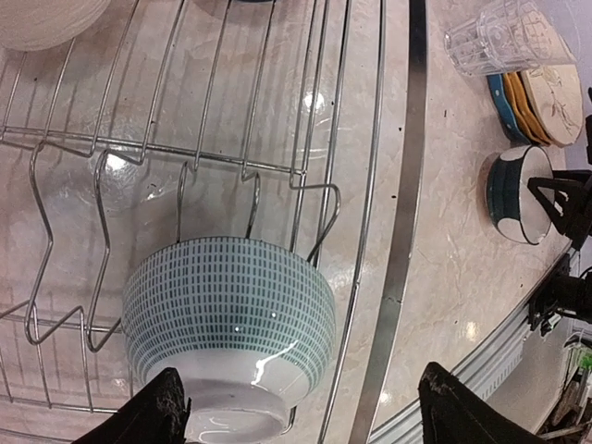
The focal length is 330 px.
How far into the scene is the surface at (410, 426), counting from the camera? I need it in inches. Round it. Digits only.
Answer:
13
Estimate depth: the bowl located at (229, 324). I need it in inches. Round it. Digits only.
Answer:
4
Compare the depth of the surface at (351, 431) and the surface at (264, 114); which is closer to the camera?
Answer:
surface at (264, 114)
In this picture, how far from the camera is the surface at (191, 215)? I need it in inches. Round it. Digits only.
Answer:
8
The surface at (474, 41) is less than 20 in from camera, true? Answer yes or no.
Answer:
yes
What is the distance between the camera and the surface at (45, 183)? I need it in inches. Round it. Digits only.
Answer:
6
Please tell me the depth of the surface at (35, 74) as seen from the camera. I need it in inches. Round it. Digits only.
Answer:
6
